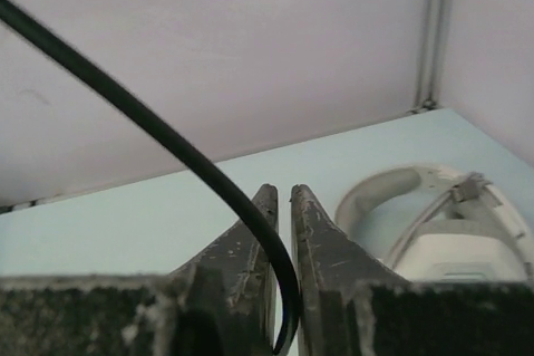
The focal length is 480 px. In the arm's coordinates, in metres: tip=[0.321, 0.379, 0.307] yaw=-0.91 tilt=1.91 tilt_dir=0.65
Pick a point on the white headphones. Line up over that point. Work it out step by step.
White headphones: pixel (466, 246)
Going straight down, the gripper lands: below the picture
Error right in the picture ≈ 0.147 m
Error up in the picture ≈ 0.184 m
Picture right, in the arm's axes = (cos(yaw), sin(yaw)) = (cos(-0.91), sin(-0.91)) = (0.614, -0.790)
Picture up, in the arm's axes = (-sin(yaw), cos(yaw)) = (0.790, 0.614)
Move = error right × picture right + error up × picture up = 0.147 × (0.614, -0.790) + 0.184 × (0.790, 0.614) = (0.236, -0.003) m
Goal = tip + move = (0.321, 0.379) + (0.236, -0.003) = (0.557, 0.376) m
Distance to move = √(0.236² + (-0.003)²) = 0.236 m
Lined up before moving (within 0.02 m)? 0.236 ≥ 0.02, so no
